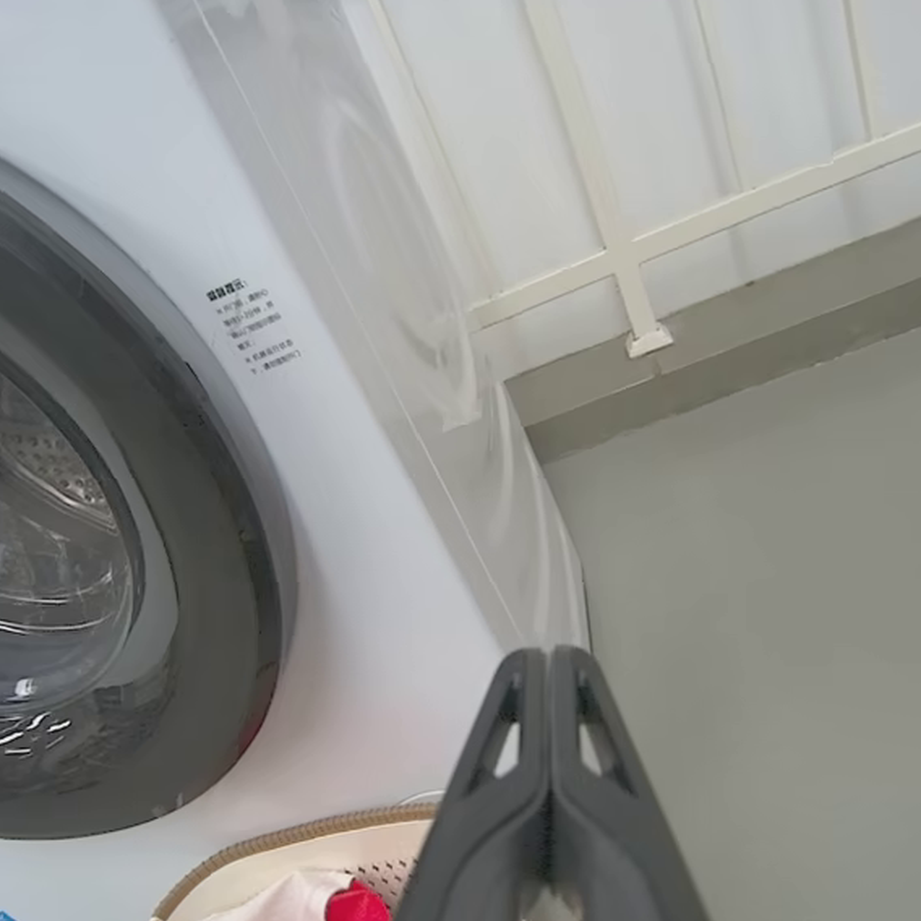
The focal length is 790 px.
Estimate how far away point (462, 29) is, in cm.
108.4
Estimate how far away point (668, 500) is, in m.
1.016
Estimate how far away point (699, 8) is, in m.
1.063
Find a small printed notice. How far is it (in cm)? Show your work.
Pixel: (244, 305)
Edges: (231, 280), (276, 368)
Apparent size = sqrt((276 - 231)^2 + (368 - 280)^2) = 99 px
Physical size ≈ 4.7 cm
Depth = focal length * physical size / apparent size = 790 * 4.7 / 99 = 37.5 cm
